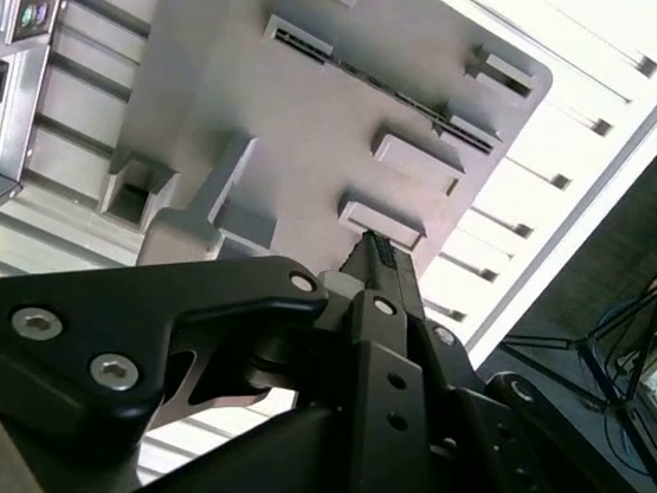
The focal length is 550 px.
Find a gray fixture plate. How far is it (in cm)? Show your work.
Position in the image: (217, 81)
Opposite edges: (151, 30), (485, 182)
Size in the image = sqrt((485 - 151)^2 + (182 - 30)^2) = 367 px
Actual size ≈ 21.7 cm
Depth = focal length * actual size / size in the image = 550 * 21.7 / 367 = 32.5 cm
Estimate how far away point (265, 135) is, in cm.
33.6
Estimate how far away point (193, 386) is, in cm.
10.6
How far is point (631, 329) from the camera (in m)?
1.327
